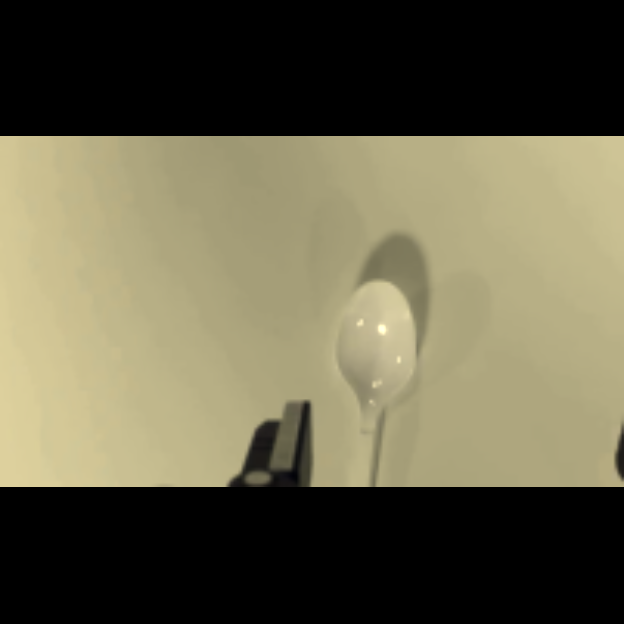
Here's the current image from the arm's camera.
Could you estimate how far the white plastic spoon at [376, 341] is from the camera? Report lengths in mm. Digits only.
257
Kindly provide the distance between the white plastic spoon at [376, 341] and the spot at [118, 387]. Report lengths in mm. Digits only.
128
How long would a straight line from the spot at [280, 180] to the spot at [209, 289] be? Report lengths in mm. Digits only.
60
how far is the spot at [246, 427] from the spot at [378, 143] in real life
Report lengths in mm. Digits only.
145
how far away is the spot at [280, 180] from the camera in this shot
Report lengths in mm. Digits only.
265
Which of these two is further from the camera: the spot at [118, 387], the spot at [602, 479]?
spot at [118, 387]
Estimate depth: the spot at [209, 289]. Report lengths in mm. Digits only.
272
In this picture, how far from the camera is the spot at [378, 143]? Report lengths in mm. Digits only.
257
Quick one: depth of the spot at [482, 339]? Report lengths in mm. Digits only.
251
